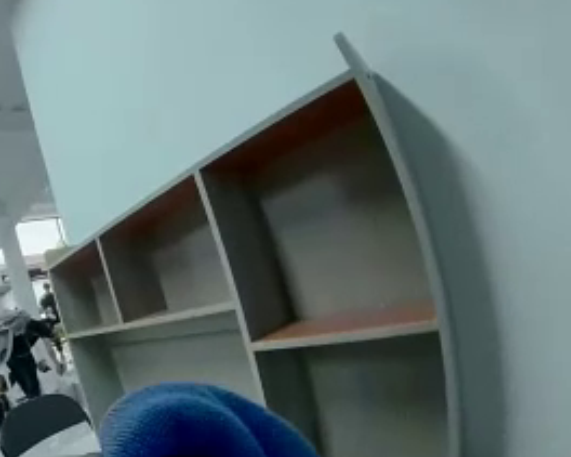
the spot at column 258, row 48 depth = 0.586 metres
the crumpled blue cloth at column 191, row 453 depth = 0.082 metres
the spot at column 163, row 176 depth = 0.710 metres
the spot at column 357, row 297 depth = 0.549 metres
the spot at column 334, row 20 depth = 0.528 metres
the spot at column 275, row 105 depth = 0.586 metres
